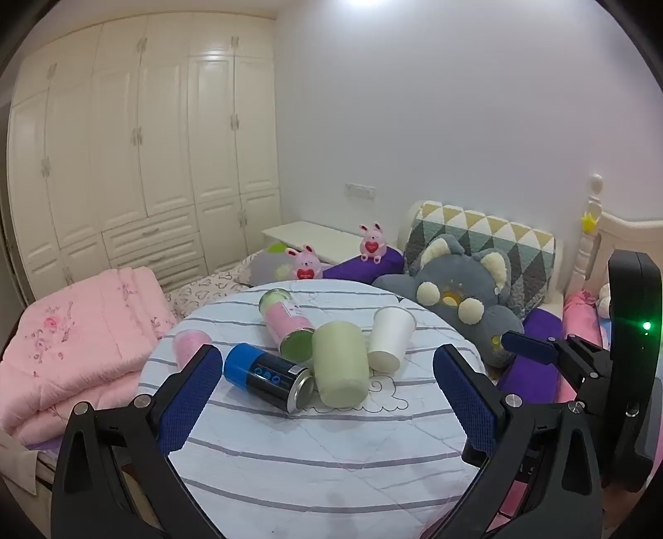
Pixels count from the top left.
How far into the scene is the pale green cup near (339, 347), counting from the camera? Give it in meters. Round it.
Estimated at 0.32 m.

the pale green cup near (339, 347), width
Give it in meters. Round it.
Close to 0.07 m.

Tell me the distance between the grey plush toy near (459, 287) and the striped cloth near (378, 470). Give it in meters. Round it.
0.76 m

